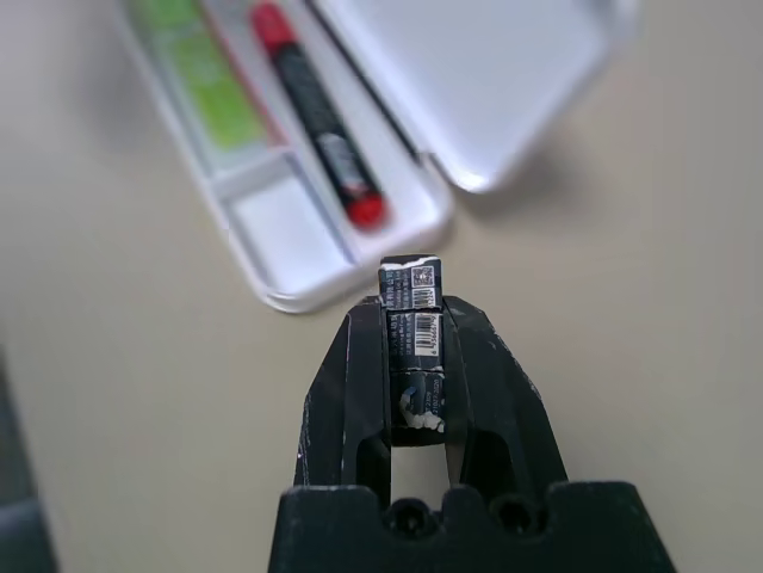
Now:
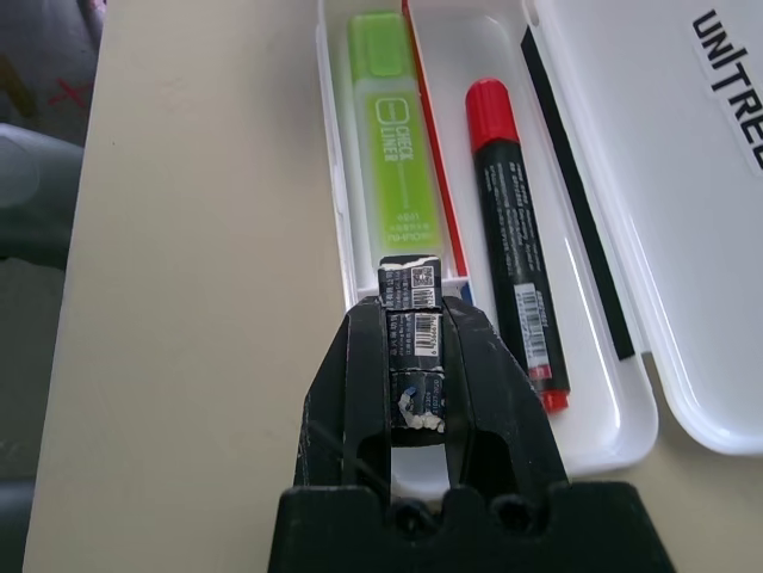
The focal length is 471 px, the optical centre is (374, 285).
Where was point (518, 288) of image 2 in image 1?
[325, 139]
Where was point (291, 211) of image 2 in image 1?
[145, 153]
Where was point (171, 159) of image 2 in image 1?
[29, 147]
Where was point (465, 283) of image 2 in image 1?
[291, 153]
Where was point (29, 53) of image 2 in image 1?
out of view
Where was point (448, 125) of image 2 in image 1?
[245, 48]
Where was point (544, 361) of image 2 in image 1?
[359, 181]
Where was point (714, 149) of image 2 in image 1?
out of view
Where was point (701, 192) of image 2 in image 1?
[421, 26]
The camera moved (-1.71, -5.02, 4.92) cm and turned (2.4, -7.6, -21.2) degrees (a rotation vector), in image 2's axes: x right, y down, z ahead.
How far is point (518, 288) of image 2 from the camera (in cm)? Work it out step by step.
Match in image 1: (325, 139)
Lens distortion: small
Corrected for the turn = (325, 139) rotated by (-2.4, 7.6, 21.2) degrees = (438, 163)
Parallax in y = 163 − 288 = -125 px
Pixels from centre = 163 − 285 = -122 px
Depth = (focal length × move down − pixels from centre × move ahead) ÷ parallax = (471 × (-5.02) − (-122) × 4.92) ÷ (-125) = (-2364.42 − (-600.24)) ÷ (-125) = -1764.18 ÷ (-125) = 14.1 cm
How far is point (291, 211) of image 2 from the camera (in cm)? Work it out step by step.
Match in image 1: (145, 153)
Lens distortion: small
Corrected for the turn = (145, 153) rotated by (-2.4, 7.6, 21.2) degrees = (274, 121)
Parallax in y = 121 − 211 = -90 px
Pixels from centre = 121 − 285 = -164 px
Depth = (focal length × move down − pixels from centre × move ahead) ÷ parallax = (471 × (-5.02) − (-164) × 4.92) ÷ (-90) = (-2364.42 − (-806.88)) ÷ (-90) = -1557.54 ÷ (-90) = 17.3 cm
